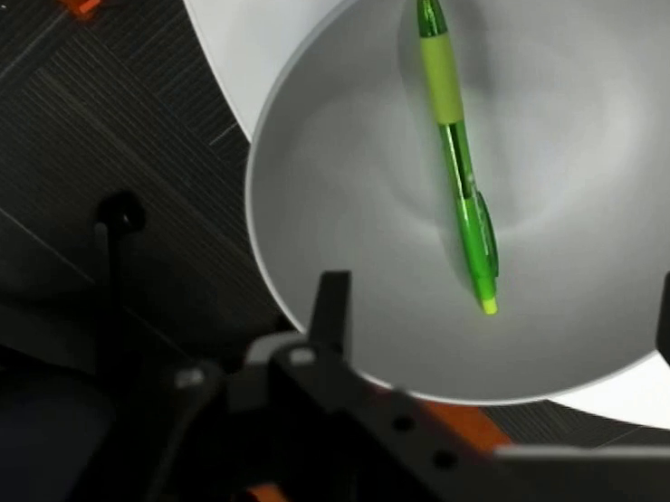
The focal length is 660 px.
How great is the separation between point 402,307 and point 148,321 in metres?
1.116

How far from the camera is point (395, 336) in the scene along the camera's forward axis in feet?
0.842

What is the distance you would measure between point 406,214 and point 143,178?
3.092 ft

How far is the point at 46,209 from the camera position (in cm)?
117.6

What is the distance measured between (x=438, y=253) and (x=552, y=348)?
0.059m

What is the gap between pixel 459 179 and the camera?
0.846ft

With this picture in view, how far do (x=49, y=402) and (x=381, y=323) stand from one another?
650 millimetres

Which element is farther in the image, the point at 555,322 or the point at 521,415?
the point at 521,415

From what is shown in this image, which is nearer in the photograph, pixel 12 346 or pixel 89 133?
pixel 89 133

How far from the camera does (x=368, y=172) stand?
0.259 meters

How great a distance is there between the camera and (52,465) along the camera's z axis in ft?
2.721

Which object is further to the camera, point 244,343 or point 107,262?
point 244,343

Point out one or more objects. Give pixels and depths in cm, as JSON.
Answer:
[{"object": "grey bowl", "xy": [612, 127], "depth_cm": 25.0}, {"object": "bright green pen", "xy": [442, 80], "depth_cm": 23.5}]

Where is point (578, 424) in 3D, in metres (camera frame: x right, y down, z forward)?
(0.500, 0.357, 1.347)

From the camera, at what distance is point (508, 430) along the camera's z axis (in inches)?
53.47

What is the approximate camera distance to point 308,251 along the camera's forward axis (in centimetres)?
24.2

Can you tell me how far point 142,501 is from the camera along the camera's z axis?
0.286ft

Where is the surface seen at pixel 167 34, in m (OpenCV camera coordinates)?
(-0.248, -0.324, 1.003)
